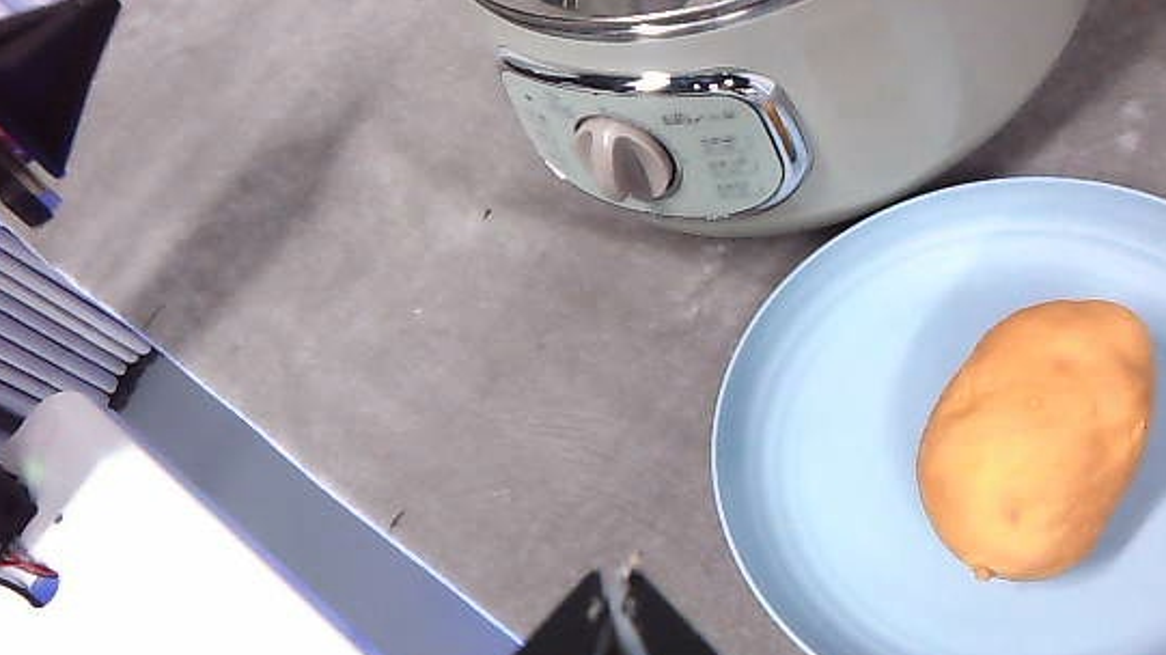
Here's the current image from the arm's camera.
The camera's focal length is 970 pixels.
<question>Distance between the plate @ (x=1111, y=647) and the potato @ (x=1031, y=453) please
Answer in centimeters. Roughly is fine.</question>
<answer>7 cm</answer>
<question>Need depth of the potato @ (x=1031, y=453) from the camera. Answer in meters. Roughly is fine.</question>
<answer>0.29 m</answer>
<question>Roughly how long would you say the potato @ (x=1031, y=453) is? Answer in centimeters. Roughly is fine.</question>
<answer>9 cm</answer>
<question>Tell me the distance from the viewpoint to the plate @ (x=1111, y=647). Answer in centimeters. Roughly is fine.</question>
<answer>31 cm</answer>
